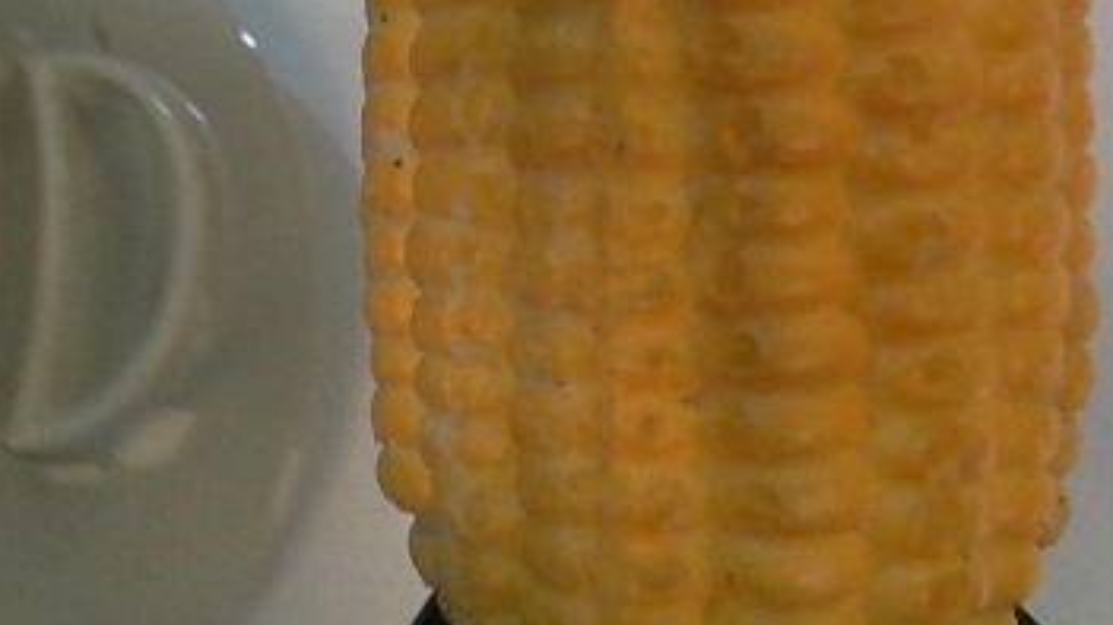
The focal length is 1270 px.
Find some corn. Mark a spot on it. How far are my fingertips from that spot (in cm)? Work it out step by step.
Where the fingertips would meet: pixel (702, 524), depth ≈ 10.0 cm
Corn: pixel (734, 179), depth ≈ 6.5 cm
Forward = object depth - fingertip depth = 6.5 - 10.0 = -3.5 cm
Right of the fingertips ≈ -0.1 cm
Down from the fingertips ≈ -2.6 cm
Straight-line distance = √(forward² + right² + down²) = √((-3.5)² + (-0.1)² + (-2.6)²) = 4.4 cm
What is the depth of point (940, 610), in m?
0.067
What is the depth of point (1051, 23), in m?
0.070
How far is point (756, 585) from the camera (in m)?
0.066
